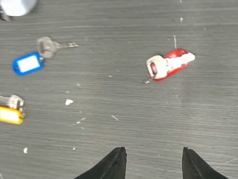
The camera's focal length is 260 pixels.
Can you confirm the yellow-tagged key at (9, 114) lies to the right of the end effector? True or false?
False

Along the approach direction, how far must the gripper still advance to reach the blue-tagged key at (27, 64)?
Approximately 18.3 centimeters

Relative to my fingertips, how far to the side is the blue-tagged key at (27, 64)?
16.1 centimeters to the left

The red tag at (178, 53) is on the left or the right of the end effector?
Right

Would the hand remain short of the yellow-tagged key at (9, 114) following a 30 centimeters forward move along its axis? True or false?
False

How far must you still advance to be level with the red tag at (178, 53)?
Approximately 15.4 centimeters

